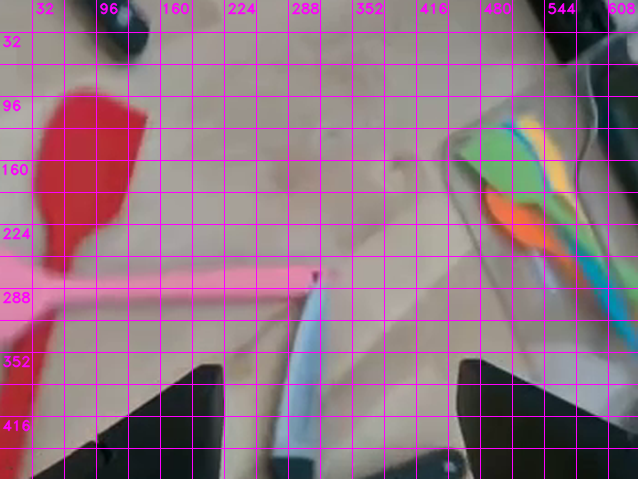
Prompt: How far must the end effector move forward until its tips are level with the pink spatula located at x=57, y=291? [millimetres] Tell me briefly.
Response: Something like 114mm.

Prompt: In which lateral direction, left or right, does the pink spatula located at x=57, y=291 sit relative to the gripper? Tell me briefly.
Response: left

